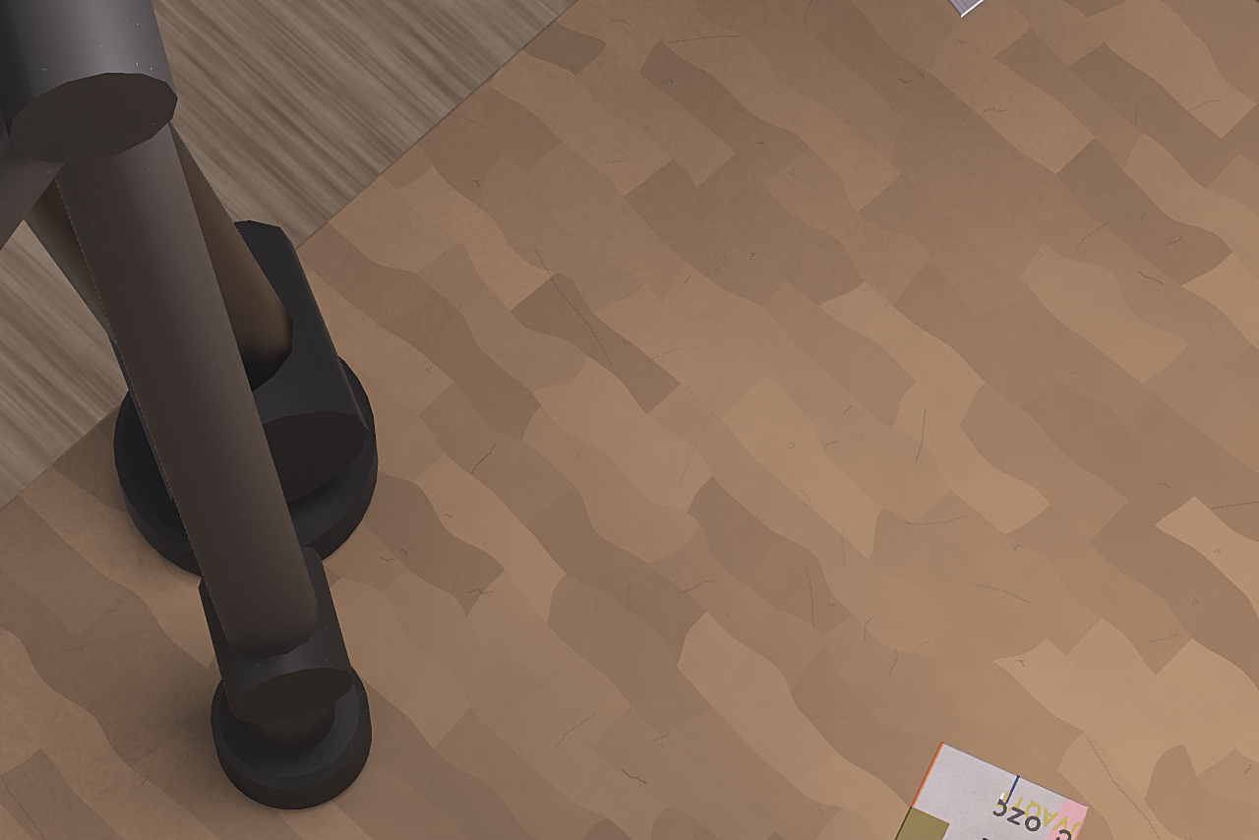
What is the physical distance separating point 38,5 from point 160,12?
1.54 m

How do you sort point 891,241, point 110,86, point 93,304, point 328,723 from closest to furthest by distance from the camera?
point 110,86 < point 93,304 < point 328,723 < point 891,241

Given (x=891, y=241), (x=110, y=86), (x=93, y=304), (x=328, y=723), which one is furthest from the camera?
(x=891, y=241)

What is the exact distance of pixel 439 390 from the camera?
78.67 inches

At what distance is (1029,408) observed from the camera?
199.7 cm

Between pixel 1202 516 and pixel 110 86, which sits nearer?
pixel 110 86

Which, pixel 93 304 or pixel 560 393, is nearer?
pixel 93 304

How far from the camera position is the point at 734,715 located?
193.4 centimetres

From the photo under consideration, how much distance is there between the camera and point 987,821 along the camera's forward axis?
1.59 metres

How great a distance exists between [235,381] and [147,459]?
391 millimetres

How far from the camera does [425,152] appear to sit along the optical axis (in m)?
2.05

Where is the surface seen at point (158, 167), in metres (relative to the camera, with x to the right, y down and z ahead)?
(-0.150, -0.080, 1.400)

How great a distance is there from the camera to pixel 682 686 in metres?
1.94

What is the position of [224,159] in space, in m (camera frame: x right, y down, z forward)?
(-0.259, -0.166, 2.807)

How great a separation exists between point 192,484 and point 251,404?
1.70 inches

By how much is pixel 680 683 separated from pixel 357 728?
0.15 m

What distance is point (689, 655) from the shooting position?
6.384 ft

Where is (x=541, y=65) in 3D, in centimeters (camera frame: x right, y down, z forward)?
(-4.1, -16.7, 206.8)

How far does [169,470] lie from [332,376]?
0.25 metres

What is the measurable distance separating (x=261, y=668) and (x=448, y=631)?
18.1cm

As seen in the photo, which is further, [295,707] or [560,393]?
[560,393]

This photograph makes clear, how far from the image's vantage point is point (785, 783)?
6.304 feet

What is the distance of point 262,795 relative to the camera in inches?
74.78
